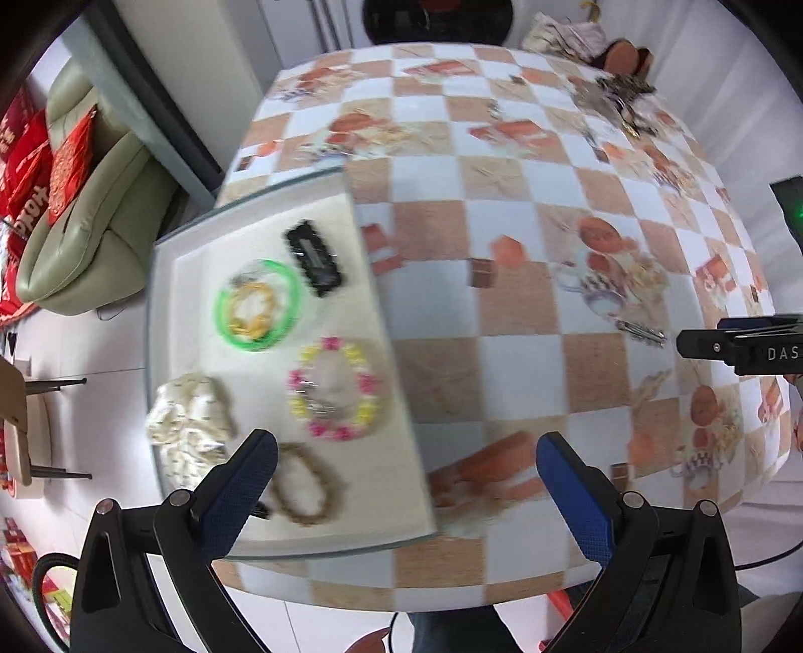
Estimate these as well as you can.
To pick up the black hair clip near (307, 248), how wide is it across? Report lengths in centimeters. 2.5 cm or so.
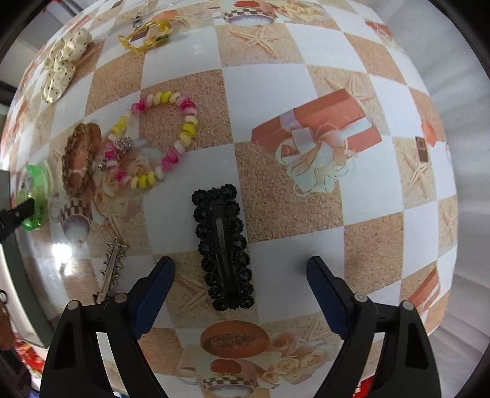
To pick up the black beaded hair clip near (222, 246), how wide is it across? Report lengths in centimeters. 2.8 cm or so.
